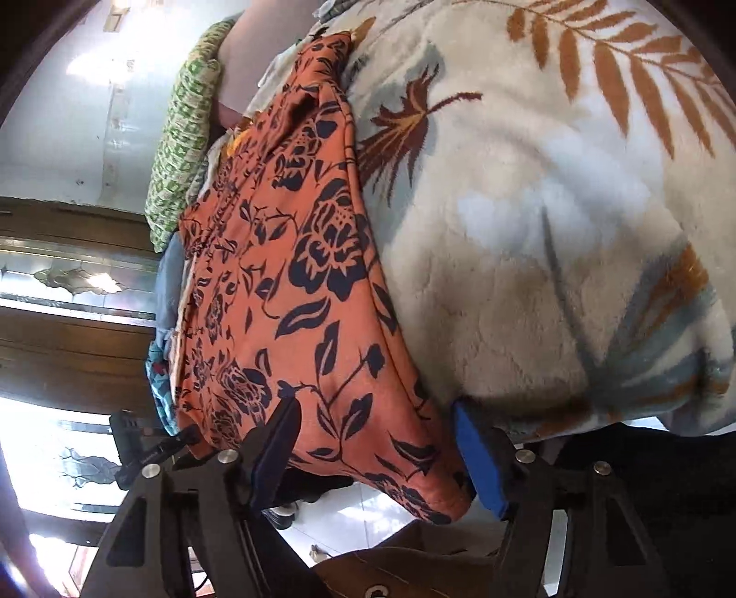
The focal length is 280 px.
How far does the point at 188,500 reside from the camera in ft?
0.192

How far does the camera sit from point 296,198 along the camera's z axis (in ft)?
0.610

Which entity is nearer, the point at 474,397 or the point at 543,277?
the point at 543,277

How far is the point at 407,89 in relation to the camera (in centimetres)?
13.3

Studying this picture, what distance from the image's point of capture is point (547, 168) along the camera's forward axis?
7.3 centimetres

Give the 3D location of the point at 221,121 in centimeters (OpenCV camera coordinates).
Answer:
(-41.7, -56.0, 54.4)

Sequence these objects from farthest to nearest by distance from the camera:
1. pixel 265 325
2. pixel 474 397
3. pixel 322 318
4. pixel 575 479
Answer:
1. pixel 265 325
2. pixel 322 318
3. pixel 474 397
4. pixel 575 479

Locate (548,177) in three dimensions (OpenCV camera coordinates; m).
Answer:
(0.060, -0.050, 0.074)

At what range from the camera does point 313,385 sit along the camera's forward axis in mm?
146

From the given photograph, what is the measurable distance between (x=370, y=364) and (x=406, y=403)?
2.3 cm

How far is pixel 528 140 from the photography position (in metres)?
0.077

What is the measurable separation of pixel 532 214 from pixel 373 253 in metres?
0.074

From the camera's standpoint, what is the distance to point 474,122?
9.5cm

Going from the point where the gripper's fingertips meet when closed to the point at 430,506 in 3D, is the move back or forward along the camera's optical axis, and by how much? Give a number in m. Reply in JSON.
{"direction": "back", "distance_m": 0.023}

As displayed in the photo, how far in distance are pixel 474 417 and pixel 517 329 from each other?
1.38 inches

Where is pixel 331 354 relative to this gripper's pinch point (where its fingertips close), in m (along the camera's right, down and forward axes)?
(-0.022, -0.022, 0.008)

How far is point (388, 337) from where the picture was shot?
0.119 meters

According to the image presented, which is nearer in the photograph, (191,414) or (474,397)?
(474,397)

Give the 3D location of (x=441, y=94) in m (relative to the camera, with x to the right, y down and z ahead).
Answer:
(0.036, -0.123, 0.110)

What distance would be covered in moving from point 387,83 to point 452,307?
175mm

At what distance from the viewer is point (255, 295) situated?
211 millimetres

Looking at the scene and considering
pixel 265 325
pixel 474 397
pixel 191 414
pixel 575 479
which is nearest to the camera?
pixel 575 479

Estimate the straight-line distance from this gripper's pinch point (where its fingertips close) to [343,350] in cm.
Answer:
2.9

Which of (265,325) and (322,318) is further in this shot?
(265,325)

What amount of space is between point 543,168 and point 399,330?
0.088 m

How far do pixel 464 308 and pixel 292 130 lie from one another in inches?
9.51

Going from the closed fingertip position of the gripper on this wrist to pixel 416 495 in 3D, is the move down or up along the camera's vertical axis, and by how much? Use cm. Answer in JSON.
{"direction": "down", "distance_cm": 4.0}
